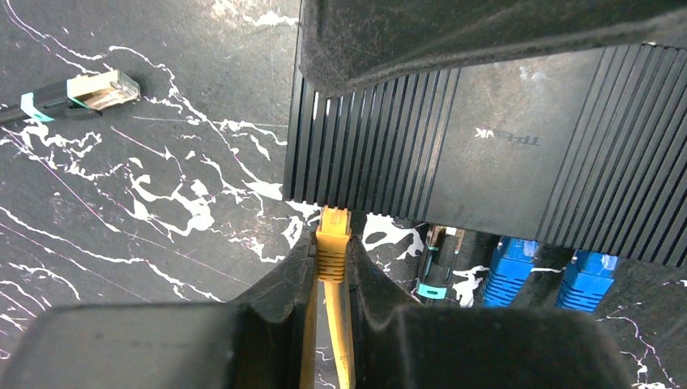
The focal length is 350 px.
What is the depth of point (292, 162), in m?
0.121
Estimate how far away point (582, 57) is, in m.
0.103
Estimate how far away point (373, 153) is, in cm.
11.8
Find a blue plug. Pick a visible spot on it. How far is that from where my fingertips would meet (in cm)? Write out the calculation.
Where the fingertips would meet: pixel (331, 239), depth ≈ 14.9 cm
Blue plug: pixel (511, 265), depth ≈ 13.4 cm
Ahead = object depth - fingertip depth = 13.4 - 14.9 = -1.5 cm
Right of the fingertips ≈ 6.9 cm
Down from the fingertips ≈ 0.8 cm
Distance = √(ahead² + right² + down²) = √((-1.5)² + 6.9² + 0.8²) = 7.1 cm
